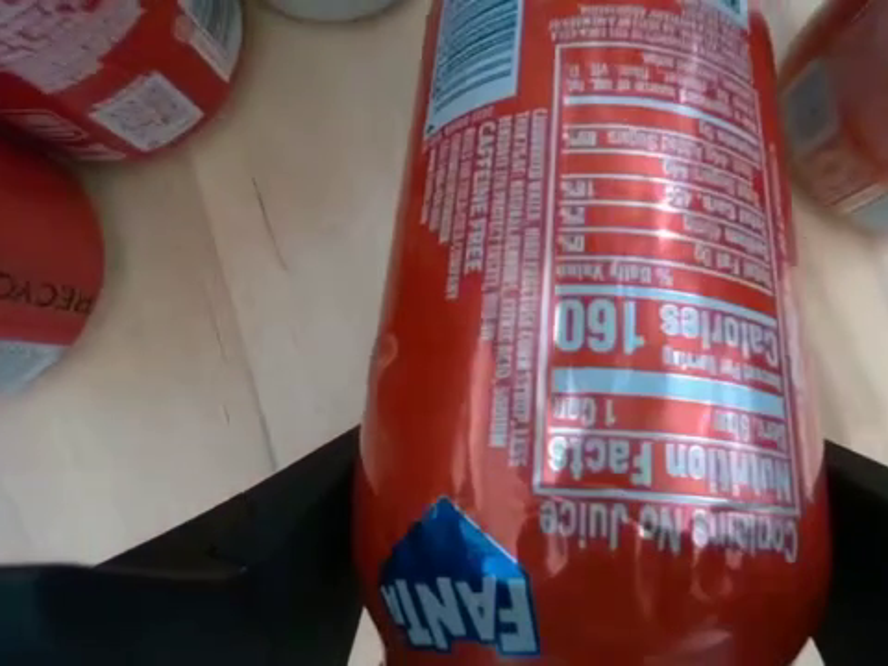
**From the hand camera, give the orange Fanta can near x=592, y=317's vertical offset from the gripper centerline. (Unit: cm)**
Up 3.3 cm.

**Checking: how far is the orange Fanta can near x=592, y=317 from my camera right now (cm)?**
7.0 cm.

